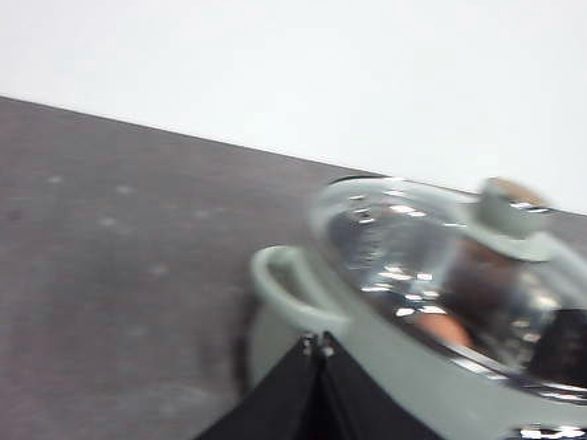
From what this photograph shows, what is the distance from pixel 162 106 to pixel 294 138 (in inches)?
7.59

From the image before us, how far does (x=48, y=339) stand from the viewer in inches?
15.87

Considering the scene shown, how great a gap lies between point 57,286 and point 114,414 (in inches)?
5.10

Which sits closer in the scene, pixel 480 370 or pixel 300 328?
pixel 480 370

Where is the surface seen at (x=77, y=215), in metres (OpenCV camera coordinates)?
(-0.194, -0.004, 0.551)

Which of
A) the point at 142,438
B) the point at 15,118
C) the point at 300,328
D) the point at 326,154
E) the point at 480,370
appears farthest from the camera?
the point at 326,154

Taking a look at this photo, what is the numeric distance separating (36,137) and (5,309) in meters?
0.306

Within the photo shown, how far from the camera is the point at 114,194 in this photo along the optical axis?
0.609m

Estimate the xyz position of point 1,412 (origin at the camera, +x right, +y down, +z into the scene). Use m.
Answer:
(-0.162, 0.108, 0.342)

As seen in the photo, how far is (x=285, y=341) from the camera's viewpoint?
0.353 m

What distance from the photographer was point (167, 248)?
551 mm

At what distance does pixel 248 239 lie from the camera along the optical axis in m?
0.616

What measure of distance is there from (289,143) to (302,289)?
1.849ft

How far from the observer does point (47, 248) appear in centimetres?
49.3

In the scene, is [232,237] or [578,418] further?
[232,237]

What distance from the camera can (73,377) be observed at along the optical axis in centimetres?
38.2

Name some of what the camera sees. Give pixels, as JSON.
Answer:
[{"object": "egg", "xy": [439, 325]}]

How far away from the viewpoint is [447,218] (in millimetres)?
471
